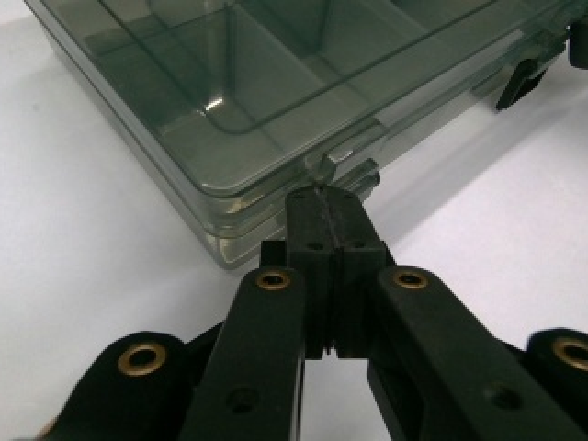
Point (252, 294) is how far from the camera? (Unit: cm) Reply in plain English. Seen from the camera, point (252, 294) lies at a depth of 6.8 cm.
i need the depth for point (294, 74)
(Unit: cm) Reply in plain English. Point (294, 74) lies at roughly 12.3 cm from the camera.
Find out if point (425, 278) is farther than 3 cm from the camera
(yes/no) yes
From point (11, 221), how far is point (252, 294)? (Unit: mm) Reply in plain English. The Euclidean distance from point (11, 221) to point (252, 294) measures 106 mm.
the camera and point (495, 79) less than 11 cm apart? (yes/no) no
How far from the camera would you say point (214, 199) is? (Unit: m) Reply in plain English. Measured from the camera, point (214, 199) is 0.088 m away.
